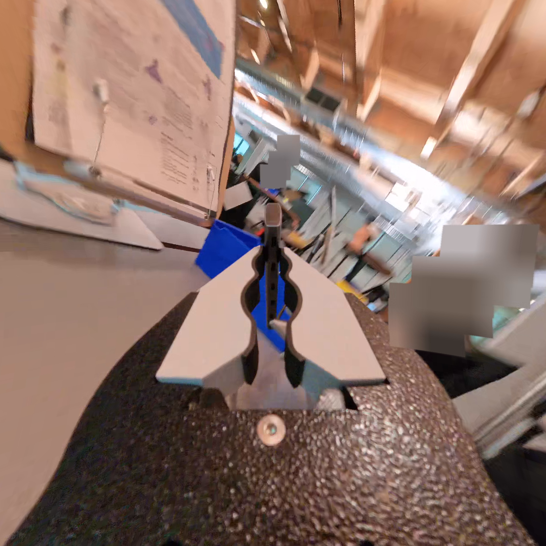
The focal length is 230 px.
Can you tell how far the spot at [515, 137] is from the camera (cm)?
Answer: About 281.5 centimetres
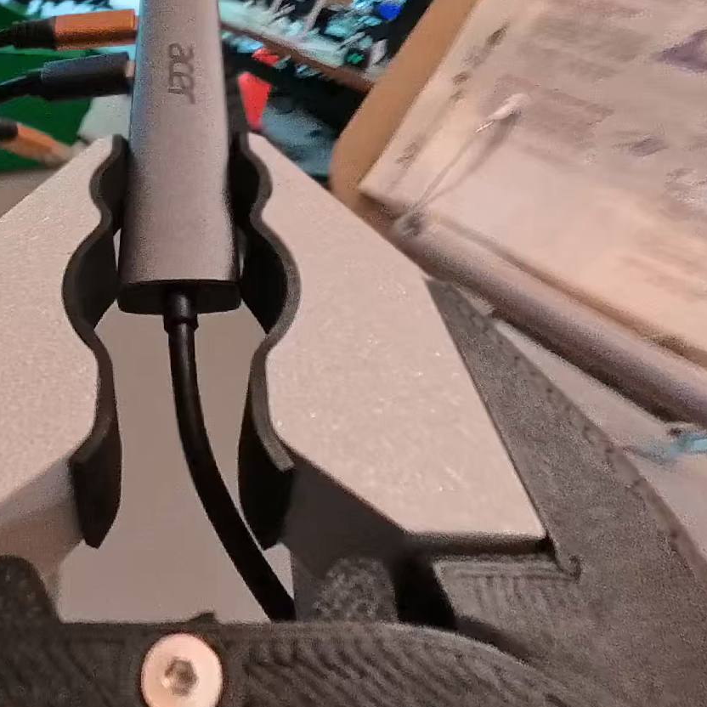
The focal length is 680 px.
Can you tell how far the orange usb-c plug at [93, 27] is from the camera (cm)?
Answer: About 14.8 centimetres
